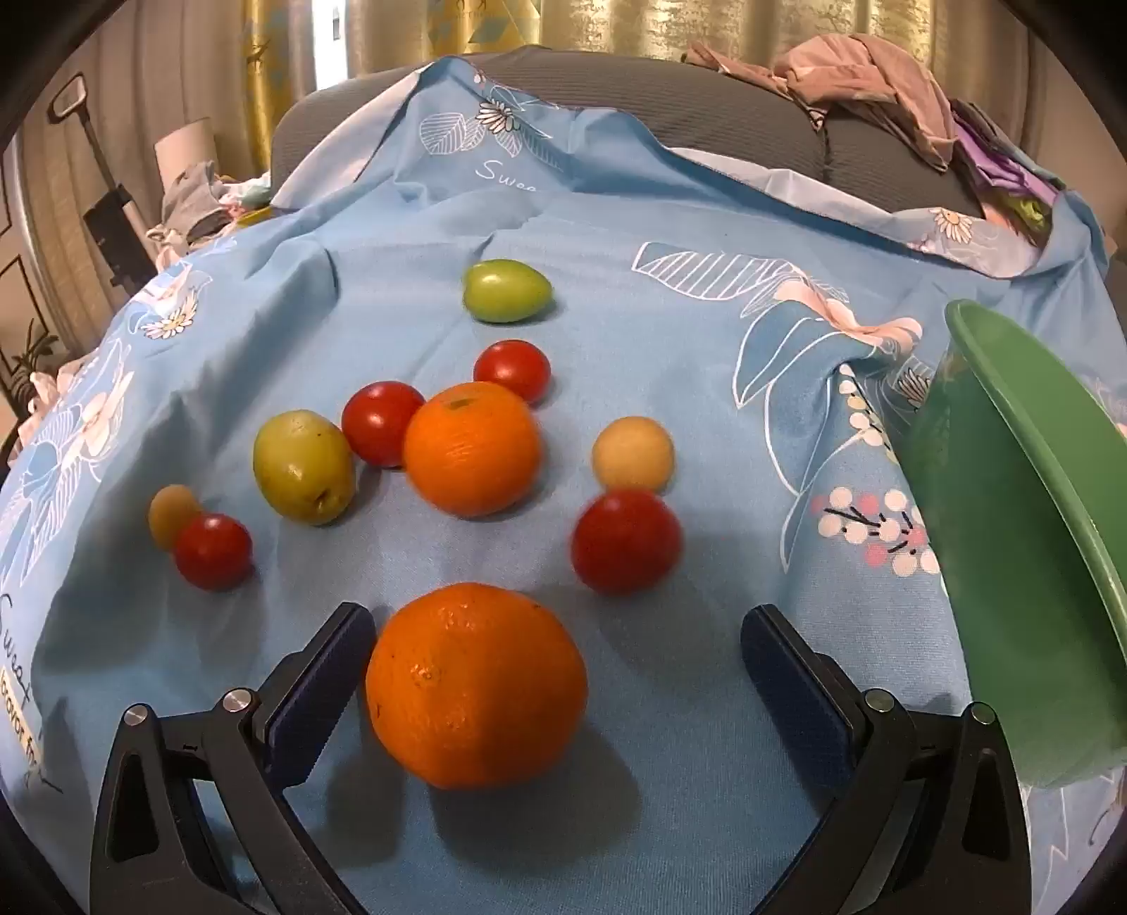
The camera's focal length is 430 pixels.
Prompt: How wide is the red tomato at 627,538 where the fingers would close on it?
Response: 3 centimeters

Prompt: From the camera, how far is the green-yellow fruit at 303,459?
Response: 11 centimeters

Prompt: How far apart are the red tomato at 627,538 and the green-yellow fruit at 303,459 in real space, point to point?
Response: 10 centimeters

